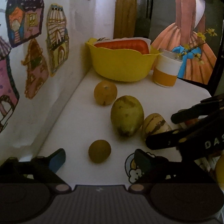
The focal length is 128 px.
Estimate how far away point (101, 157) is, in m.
0.148
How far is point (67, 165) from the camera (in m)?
0.151
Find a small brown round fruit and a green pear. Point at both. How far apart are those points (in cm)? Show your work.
Small brown round fruit: pixel (99, 151), depth ≈ 14.9 cm
Green pear: pixel (127, 116), depth ≈ 16.6 cm
Difference in the image plane ≈ 5.6 cm
Depth difference = 16.6 − 14.9 = 1.7 cm
Total distance = √(difference in the image plane² + depth difference²) = √(5.6² + 1.7²) = 5.9 cm
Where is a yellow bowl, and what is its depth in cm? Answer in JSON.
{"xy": [121, 63], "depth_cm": 27.0}
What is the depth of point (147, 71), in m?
0.317
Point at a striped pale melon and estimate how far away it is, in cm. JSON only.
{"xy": [155, 125], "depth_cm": 15.7}
